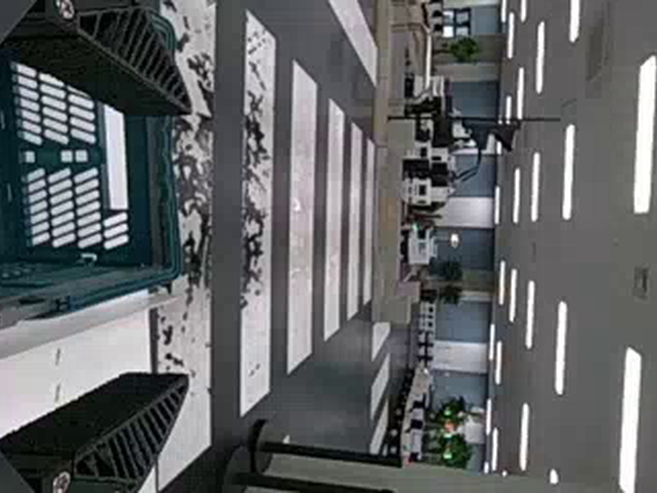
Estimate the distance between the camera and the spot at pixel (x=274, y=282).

2.9 m

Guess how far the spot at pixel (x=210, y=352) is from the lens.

2.2 m

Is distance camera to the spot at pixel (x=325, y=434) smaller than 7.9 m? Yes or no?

yes

